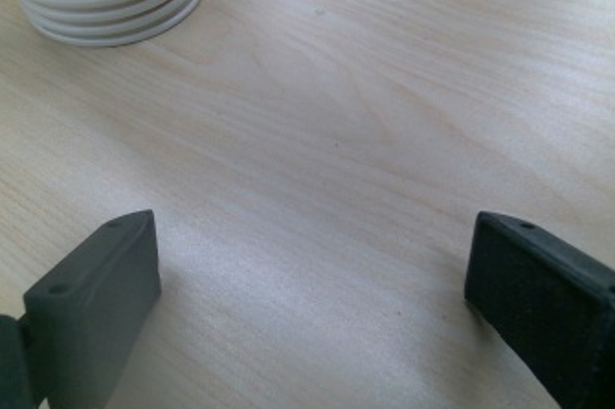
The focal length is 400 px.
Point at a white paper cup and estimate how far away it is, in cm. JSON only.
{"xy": [94, 19], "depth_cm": 13.6}
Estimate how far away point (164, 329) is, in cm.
9.9
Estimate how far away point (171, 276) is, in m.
0.10
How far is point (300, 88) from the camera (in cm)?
13.7
